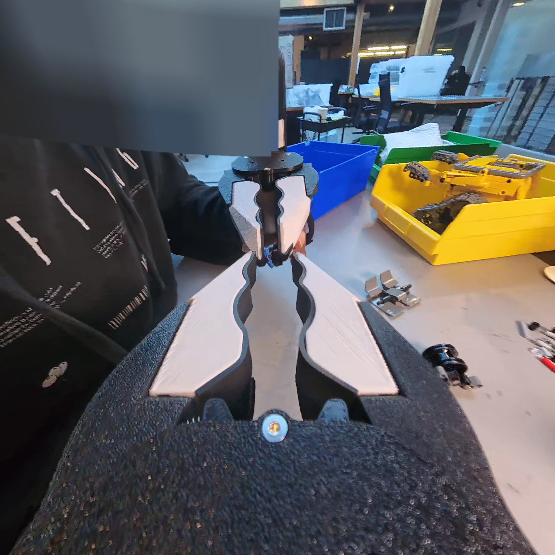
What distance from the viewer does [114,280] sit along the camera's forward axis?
0.684ft

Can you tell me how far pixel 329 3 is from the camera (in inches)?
194.82

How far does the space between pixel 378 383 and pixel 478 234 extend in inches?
14.78

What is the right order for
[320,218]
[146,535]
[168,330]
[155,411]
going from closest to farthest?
[146,535], [155,411], [168,330], [320,218]

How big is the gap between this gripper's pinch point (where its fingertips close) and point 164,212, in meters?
0.319

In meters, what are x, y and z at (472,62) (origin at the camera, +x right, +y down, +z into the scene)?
(3.728, -4.121, 4.453)

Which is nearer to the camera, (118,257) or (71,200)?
(71,200)

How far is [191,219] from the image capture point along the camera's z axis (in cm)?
39.4

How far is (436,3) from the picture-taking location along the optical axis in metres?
3.561

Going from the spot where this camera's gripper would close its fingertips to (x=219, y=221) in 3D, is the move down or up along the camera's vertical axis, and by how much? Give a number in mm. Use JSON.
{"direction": "up", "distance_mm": 76}

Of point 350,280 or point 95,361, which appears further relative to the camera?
point 350,280

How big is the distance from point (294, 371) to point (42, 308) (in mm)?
205

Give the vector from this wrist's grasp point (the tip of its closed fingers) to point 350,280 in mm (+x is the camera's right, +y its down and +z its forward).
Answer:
(107, 19, 190)

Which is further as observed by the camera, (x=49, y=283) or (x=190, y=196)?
(x=190, y=196)

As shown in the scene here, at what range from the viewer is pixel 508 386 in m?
0.215

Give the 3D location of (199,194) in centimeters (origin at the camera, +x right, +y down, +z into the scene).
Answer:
(-13.2, -14.0, 39.5)

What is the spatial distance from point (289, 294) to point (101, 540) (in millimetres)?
291

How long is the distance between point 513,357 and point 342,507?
305mm

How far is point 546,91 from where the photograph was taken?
348.7 cm

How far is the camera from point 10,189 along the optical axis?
149mm

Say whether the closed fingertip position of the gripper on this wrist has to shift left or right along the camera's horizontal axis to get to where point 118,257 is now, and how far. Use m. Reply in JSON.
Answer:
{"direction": "left", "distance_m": 0.148}

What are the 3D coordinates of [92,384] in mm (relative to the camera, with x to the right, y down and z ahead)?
(-162, 94, 204)

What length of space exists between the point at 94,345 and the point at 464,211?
42.3 cm

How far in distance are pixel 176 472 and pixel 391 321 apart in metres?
0.284

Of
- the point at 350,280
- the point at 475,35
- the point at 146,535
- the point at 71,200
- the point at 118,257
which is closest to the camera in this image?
the point at 146,535

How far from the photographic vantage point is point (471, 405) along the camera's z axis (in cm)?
20.4

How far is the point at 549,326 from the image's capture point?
0.265 meters
